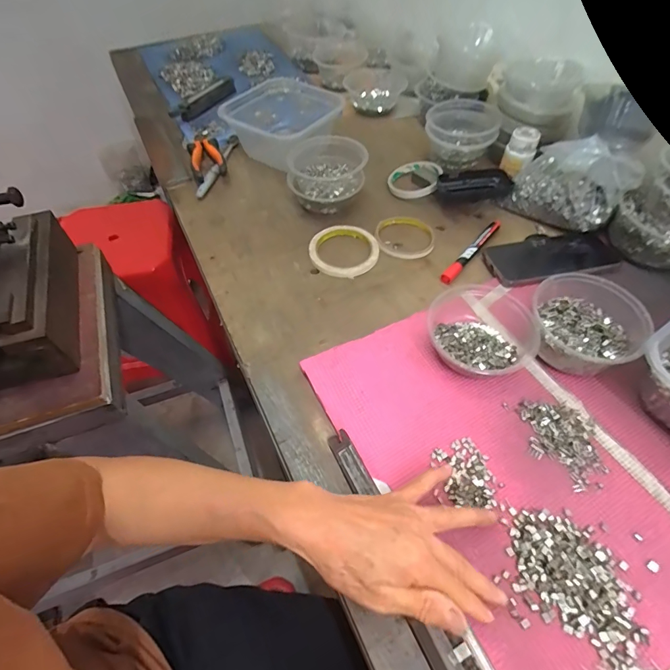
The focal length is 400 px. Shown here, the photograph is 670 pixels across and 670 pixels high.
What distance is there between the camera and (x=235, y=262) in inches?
22.47

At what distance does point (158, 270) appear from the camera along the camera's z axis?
0.951m

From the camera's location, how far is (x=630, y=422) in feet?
1.353

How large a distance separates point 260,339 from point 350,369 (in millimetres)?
121

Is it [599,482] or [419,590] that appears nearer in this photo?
[419,590]

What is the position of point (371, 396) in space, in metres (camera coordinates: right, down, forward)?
(0.039, 0.066, 0.431)

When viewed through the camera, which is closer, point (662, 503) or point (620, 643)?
point (620, 643)

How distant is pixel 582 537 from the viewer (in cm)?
34.5

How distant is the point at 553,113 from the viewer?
24.49 inches

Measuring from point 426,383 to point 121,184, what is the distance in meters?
1.516

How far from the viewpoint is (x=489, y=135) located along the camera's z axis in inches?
24.93

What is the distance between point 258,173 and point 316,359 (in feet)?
1.302

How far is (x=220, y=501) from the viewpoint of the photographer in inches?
12.36

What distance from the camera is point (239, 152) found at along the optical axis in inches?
28.23

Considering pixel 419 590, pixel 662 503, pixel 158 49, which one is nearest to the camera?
pixel 419 590

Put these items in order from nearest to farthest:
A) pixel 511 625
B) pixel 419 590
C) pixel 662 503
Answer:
pixel 419 590
pixel 511 625
pixel 662 503

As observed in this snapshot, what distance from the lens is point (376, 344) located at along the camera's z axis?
47.0cm

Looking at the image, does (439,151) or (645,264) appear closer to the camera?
(645,264)

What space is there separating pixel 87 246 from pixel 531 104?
728 millimetres

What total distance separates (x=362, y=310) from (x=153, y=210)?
724 millimetres

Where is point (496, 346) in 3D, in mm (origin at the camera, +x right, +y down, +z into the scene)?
(178, 13, 445)

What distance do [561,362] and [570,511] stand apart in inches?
5.79

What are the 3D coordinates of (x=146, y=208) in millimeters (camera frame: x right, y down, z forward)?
(-464, -310, 996)
